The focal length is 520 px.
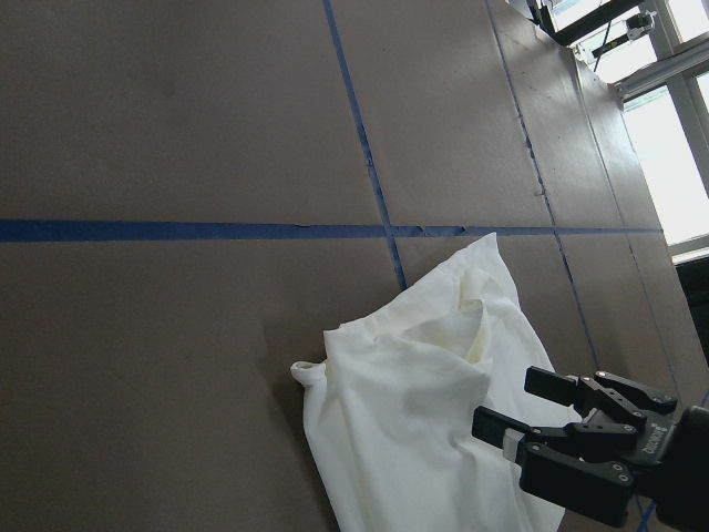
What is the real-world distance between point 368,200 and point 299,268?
105 millimetres

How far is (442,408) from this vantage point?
1.206 ft

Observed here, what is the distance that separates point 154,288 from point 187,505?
0.10 m

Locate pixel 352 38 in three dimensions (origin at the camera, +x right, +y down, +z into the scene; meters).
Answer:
(-0.002, -0.207, 0.463)

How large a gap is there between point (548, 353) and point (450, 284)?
208mm

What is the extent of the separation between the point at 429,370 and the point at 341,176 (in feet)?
0.52

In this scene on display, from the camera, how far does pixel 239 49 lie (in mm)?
348

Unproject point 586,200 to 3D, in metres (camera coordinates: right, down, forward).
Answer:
(0.399, -0.119, 0.889)

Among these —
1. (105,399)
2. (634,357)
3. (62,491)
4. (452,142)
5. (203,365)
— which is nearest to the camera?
(62,491)

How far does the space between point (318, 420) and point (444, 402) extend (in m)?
0.11

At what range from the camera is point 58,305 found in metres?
0.22

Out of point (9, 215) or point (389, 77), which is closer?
point (9, 215)

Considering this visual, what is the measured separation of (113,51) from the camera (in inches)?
10.85

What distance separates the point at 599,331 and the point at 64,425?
713 millimetres

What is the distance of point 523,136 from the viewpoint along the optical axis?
0.73 m

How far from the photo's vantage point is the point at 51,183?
233 mm

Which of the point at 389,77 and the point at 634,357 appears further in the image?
the point at 634,357

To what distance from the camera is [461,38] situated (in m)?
0.66

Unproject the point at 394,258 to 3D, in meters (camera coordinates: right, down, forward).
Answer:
(0.032, -0.008, 0.415)

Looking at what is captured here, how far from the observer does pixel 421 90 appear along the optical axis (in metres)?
0.54

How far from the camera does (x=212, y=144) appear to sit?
0.31 meters

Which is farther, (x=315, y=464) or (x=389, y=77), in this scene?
(x=389, y=77)

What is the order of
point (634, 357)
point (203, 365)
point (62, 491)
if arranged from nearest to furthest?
point (62, 491)
point (203, 365)
point (634, 357)
